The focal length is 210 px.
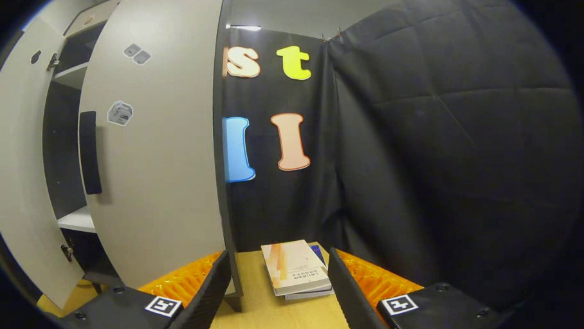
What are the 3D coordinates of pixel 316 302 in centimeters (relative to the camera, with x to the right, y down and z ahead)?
(9.2, 50.3, 50.3)

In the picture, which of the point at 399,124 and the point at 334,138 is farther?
the point at 334,138

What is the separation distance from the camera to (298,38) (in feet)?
3.38

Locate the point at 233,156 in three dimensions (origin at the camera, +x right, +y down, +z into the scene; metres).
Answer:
(-0.228, -0.037, 0.766)

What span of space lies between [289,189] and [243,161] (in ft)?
0.95

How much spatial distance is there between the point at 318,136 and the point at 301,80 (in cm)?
36.9

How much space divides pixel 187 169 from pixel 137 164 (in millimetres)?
102

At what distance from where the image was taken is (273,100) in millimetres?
931

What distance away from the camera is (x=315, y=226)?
1045 mm

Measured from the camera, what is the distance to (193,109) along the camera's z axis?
322 mm

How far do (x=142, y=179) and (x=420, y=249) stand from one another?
98.5 centimetres

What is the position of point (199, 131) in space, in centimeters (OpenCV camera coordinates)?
(-16.7, -6.8, 33.5)

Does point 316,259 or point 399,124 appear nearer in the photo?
point 316,259

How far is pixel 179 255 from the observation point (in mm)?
344

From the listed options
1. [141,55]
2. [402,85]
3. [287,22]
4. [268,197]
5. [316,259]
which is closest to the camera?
[141,55]

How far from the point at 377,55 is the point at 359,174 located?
2.218 feet

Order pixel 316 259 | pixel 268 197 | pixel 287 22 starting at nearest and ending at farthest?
pixel 316 259, pixel 268 197, pixel 287 22

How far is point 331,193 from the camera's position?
3.446ft

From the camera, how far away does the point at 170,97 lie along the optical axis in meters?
0.30

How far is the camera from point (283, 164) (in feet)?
3.08

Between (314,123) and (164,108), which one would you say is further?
(314,123)

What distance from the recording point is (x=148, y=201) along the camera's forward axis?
12.14 inches

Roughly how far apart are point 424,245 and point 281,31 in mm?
1537
